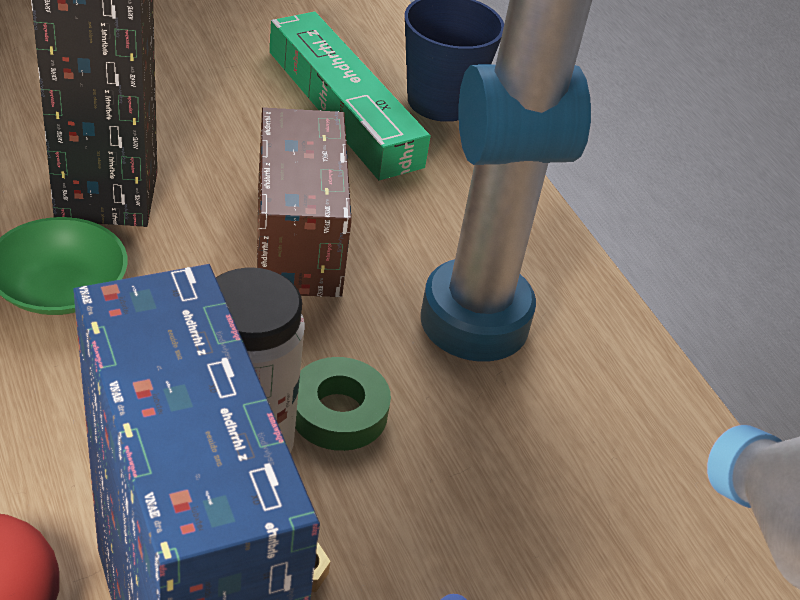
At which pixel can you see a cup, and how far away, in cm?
(443, 61), 100.9 cm

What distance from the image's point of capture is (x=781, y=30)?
8.752ft

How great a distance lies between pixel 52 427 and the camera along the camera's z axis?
76.8 centimetres

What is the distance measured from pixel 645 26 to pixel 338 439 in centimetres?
203.9

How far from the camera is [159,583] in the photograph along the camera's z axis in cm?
46.8

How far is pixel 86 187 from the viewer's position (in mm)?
887

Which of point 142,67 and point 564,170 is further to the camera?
point 564,170

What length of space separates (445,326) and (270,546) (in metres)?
0.38

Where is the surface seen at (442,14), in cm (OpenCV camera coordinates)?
(3.8, -25.4, 106.5)

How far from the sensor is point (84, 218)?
35.74 inches

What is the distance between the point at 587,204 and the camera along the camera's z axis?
2.13 m

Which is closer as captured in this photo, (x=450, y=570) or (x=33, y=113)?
(x=450, y=570)

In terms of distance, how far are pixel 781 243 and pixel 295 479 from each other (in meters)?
1.78

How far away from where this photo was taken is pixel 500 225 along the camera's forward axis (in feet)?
2.58

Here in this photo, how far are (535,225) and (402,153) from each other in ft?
0.41

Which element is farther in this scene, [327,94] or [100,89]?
[327,94]

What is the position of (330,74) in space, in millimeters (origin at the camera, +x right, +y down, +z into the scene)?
(-60, -194, 1032)

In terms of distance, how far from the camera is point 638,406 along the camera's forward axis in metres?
0.84
